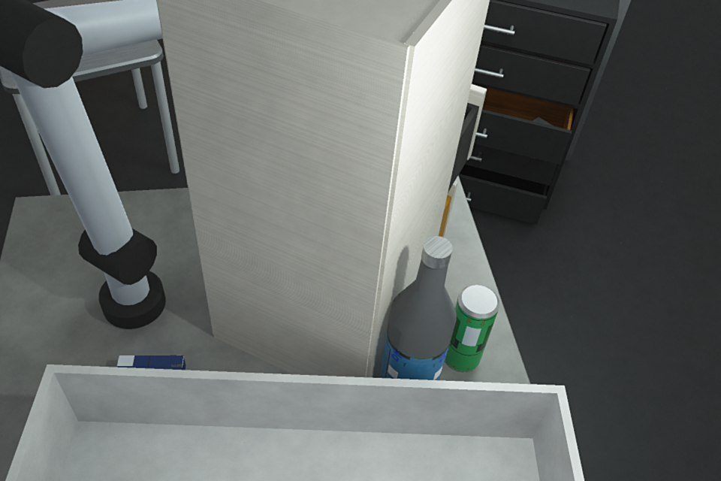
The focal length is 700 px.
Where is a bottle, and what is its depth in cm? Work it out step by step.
Position in the image: (421, 319)
Edges: (391, 304), (455, 314)
Size in the image = sqrt((455 - 391)^2 + (314 - 304)^2) = 65 px
Physical size: about 7.3 cm
Depth = focal length * physical size / size in the image = 700 * 7.3 / 65 = 78.6 cm
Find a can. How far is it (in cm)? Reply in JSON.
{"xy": [472, 327], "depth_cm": 88.1}
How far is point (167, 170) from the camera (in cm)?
234.6
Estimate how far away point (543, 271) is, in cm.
215.3
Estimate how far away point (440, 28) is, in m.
0.562
